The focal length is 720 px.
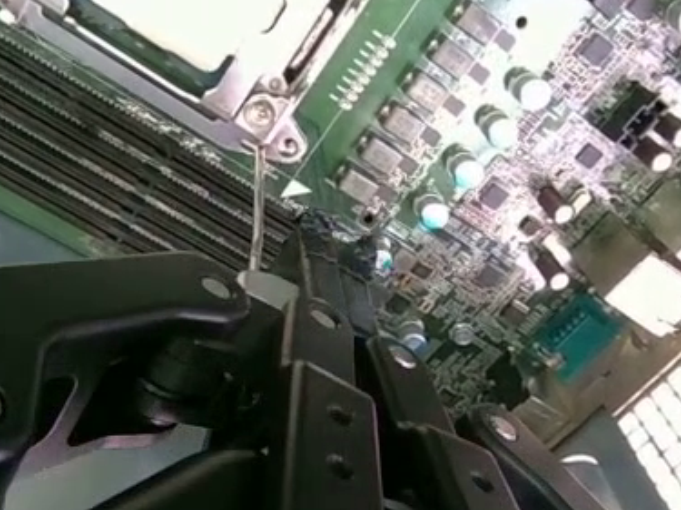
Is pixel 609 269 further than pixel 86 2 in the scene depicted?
Yes

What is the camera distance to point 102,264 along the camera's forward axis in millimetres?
100

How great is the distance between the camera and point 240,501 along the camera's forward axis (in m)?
0.08

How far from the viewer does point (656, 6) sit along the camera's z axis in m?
0.20

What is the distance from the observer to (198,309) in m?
0.10

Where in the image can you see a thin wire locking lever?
(258, 193)

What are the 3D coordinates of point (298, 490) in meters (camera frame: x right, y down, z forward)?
(-0.004, 0.025, 0.073)

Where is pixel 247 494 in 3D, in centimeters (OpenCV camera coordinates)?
(-1.0, 2.7, 7.9)

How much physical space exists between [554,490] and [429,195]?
0.393ft

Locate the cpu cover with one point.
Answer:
[217, 82]

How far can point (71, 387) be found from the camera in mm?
90

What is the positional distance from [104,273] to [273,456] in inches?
1.45

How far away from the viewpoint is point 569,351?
235mm

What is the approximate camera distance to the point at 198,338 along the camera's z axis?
105 mm

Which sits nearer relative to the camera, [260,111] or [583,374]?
[260,111]

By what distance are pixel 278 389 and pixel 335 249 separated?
0.212 feet

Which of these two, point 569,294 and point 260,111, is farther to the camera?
point 569,294

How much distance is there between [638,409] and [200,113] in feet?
0.48

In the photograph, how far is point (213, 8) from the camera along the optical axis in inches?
7.08
